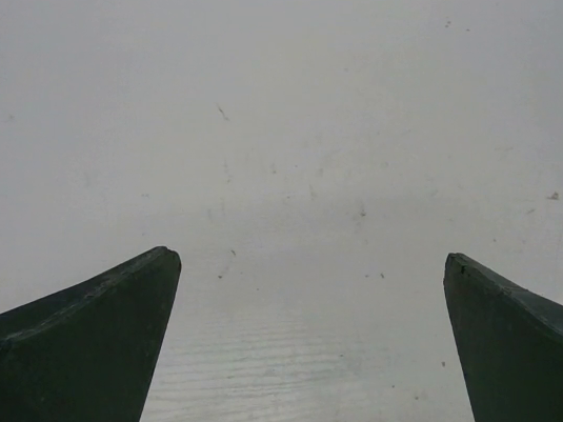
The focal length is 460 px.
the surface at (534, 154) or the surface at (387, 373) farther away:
the surface at (534, 154)
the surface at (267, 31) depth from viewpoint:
39.9 centimetres
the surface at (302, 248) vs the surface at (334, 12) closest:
the surface at (302, 248)
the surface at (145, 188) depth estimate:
32.7 centimetres
